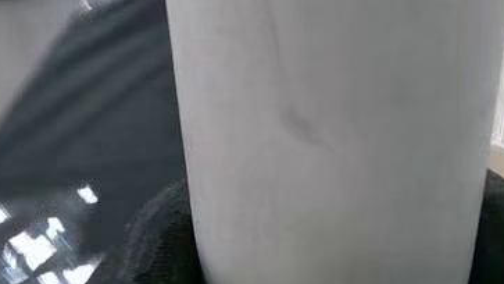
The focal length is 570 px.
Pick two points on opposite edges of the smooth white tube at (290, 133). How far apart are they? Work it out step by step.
True size ≈ 3.4 cm
Edge pixels: (183, 133), (489, 133)
Apparent size = 489 − 183 = 306 px
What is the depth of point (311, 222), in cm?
5.9
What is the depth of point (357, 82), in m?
0.054
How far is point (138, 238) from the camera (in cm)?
7.4
